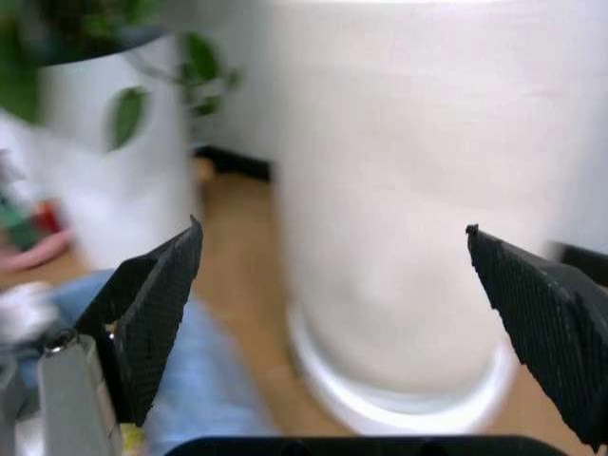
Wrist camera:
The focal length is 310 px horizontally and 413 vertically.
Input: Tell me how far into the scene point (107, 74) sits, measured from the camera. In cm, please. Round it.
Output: 62 cm, roughly.
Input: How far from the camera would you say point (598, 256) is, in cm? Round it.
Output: It's about 70 cm away.
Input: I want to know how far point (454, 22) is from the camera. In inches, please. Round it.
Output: It's roughly 8 in from the lens.
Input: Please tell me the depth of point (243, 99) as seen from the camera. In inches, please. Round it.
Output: 41 in.
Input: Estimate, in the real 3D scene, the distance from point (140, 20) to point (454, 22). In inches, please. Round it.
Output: That's roughly 22 in.
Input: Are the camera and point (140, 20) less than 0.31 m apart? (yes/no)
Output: no
